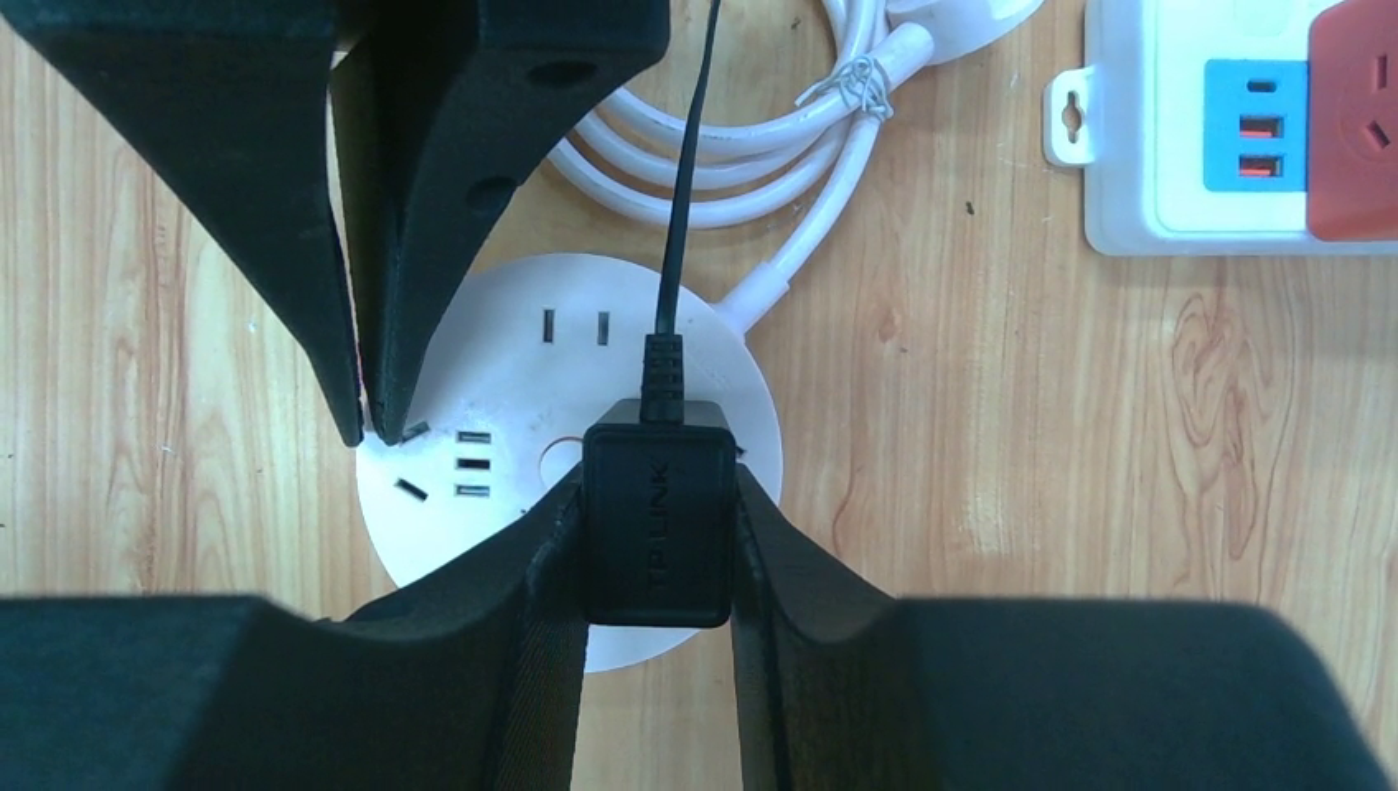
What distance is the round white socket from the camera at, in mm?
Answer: 166 mm
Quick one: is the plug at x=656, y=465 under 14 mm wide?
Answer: No
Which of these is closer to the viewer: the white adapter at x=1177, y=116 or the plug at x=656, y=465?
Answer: The plug
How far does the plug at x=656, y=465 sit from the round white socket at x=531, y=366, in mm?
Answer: 60 mm
